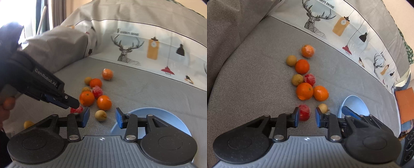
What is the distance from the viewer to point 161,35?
1.292 ft

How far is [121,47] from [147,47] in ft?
0.485

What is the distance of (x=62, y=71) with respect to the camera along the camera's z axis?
0.349 m

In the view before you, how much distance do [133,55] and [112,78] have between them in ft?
0.790

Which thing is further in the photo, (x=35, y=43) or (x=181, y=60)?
(x=181, y=60)

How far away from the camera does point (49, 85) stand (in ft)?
0.358

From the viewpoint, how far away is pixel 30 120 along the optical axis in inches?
7.21

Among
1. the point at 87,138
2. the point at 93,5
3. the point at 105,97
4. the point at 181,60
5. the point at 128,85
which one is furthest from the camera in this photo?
the point at 93,5

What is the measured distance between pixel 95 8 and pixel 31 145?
685 mm

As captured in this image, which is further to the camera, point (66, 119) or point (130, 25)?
point (130, 25)

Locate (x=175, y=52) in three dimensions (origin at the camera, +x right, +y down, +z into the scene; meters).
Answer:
(0.394, -0.185, 0.388)

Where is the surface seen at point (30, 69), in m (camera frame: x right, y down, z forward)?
(-0.083, -0.020, 0.087)

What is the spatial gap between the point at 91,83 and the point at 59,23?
834 millimetres

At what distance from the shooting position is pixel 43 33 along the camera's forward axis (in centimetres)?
30.9

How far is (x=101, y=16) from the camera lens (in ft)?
1.557

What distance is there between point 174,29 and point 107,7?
0.410m

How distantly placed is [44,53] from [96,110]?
9.61 inches

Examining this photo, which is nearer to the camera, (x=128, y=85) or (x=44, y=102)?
(x=44, y=102)

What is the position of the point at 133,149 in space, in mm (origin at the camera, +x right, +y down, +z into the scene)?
(18, 36, 46)

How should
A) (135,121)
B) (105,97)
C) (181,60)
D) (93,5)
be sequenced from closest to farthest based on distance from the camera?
(135,121), (105,97), (181,60), (93,5)

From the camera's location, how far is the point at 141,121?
8.6cm

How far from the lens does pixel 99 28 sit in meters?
0.508

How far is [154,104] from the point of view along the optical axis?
24.9 cm
